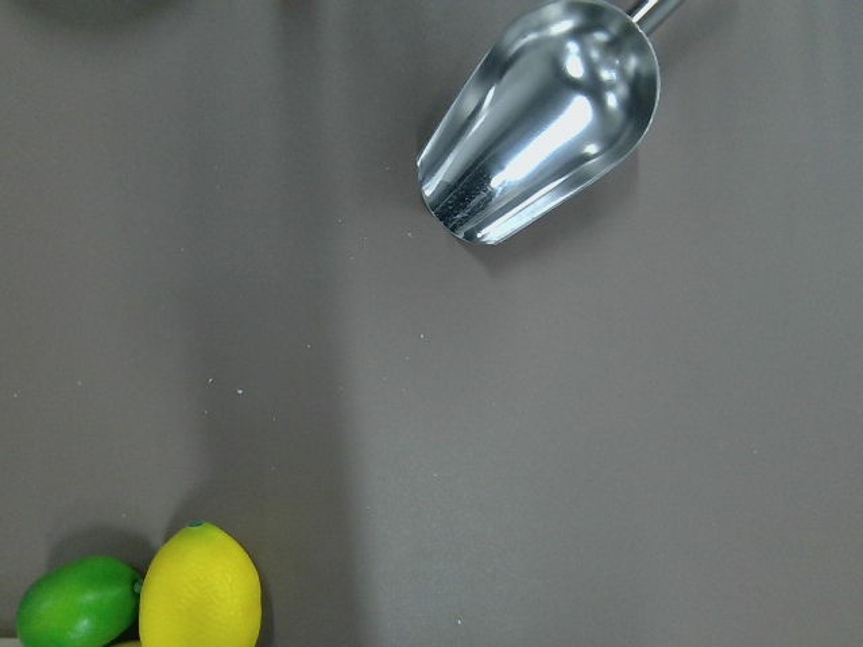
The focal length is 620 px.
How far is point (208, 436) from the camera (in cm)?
38.7
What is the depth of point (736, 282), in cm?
38.0
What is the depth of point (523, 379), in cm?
38.4
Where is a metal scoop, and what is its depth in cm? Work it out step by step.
Position in the image: (561, 97)
Edge pixels: (485, 55), (622, 158)
Apparent span = √((622 − 485)² + (158 − 55)²) = 171 px
Real span ≈ 9.5 cm
Distance from the camera = focal length × real span ÷ apparent span = 620 × 9.5 ÷ 171 = 34.4 cm
